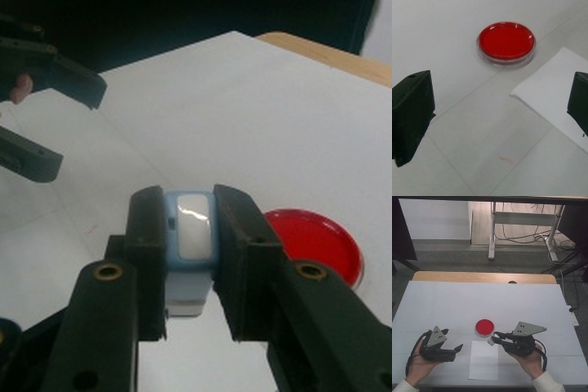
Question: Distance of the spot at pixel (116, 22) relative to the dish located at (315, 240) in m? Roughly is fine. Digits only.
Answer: 0.83

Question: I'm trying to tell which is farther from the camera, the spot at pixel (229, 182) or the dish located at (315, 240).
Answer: spot at pixel (229, 182)

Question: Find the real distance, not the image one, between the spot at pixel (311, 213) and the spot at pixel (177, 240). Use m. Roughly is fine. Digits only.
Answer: 0.20

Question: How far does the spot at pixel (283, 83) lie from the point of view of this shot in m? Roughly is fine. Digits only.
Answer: 0.45

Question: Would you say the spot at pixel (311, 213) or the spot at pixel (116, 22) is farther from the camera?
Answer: spot at pixel (116, 22)

